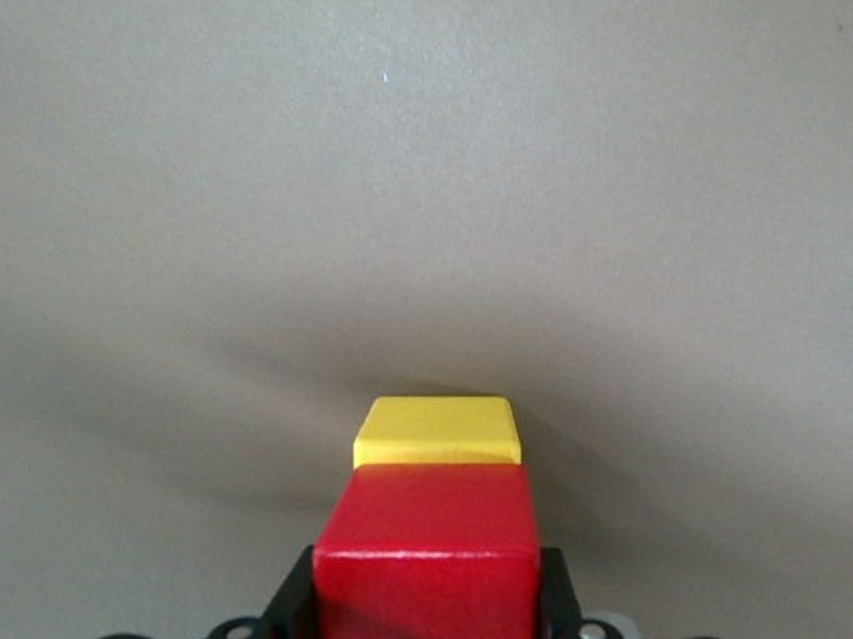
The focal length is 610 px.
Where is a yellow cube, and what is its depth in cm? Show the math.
Location: (436, 431)
Edges: (359, 433), (516, 428)
Apparent size = √((516 - 359)² + (433 - 428)²) = 157 px
Physical size ≈ 4.9 cm
Distance = focal length × physical size / apparent size = 610 × 4.9 / 157 = 19.0 cm
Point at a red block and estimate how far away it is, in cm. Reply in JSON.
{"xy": [422, 569], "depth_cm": 13.5}
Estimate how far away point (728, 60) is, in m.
0.20
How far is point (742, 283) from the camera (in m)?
0.21
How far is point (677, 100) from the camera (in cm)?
19.9
